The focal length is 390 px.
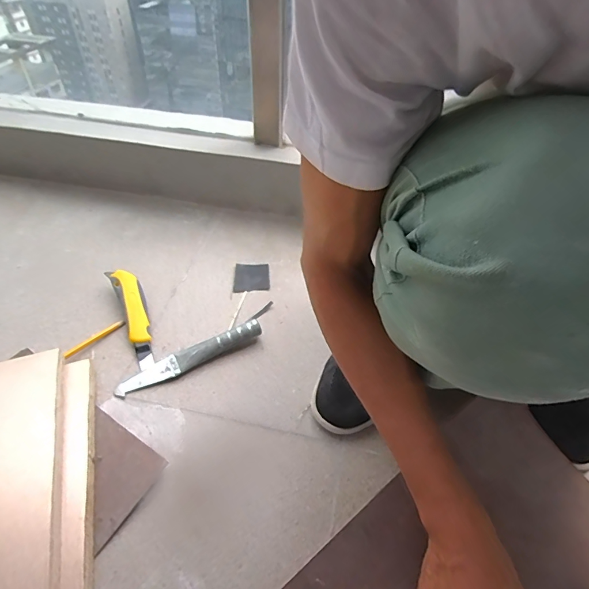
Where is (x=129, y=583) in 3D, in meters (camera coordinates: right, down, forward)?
(-0.156, 0.273, 0.369)

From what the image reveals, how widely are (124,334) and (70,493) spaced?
232 mm

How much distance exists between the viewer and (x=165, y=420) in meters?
0.49

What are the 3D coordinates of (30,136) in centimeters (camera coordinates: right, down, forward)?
(-53.3, -31.9, 79.0)

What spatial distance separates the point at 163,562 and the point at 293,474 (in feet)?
0.50

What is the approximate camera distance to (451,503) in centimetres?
31.3

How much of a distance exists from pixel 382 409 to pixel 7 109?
0.98 metres

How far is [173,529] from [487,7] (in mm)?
475

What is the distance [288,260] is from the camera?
70.2 centimetres

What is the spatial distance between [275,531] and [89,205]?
0.71m

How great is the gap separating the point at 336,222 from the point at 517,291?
154 millimetres

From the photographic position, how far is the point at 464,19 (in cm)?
15.2

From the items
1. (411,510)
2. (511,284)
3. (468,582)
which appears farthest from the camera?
(411,510)

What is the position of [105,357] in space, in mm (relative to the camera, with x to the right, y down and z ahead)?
(-265, 89, 549)

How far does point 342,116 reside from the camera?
0.21m

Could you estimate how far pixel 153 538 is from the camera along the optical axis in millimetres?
397

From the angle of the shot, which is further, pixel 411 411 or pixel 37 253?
pixel 37 253

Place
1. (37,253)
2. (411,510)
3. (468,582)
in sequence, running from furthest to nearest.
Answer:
(37,253) → (411,510) → (468,582)

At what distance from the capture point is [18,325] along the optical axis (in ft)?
1.93

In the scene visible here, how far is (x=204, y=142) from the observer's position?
0.76m

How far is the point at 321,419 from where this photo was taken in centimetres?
47.1
